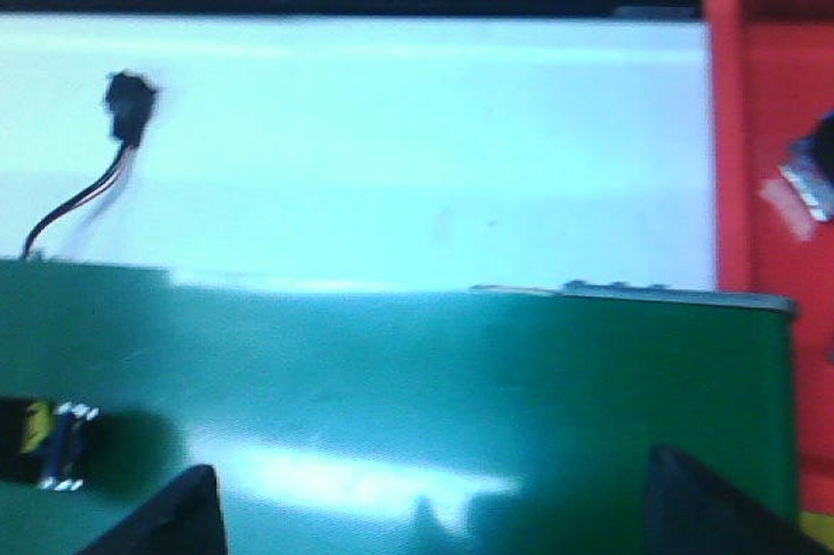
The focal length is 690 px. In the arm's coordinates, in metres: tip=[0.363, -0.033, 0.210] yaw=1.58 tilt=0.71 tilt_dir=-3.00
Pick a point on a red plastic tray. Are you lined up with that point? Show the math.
Red plastic tray: pixel (782, 55)
Spot straight below the gripper: (483, 538)
Gap right in the image ~ 0.150 m
Gap up in the image ~ 0.224 m
Image right, in the arm's axes = (cos(yaw), sin(yaw)) = (cos(1.58), sin(1.58)) = (-0.009, 1.000)
Image up, in the arm's axes = (-sin(yaw), cos(yaw)) = (-1.000, -0.009)
Move = gap right * image right + gap up * image up = 0.150 * (-0.009, 1.000) + 0.224 * (-1.000, -0.009) = (-0.225, 0.148) m
Target = tip + move = (0.363, -0.033) + (-0.225, 0.148) = (0.138, 0.115) m
Length of the move = sqrt((-0.225)**2 + 0.148**2) = 0.269 m
Lined up (within 0.02 m)? 0.269 >= 0.02, so no
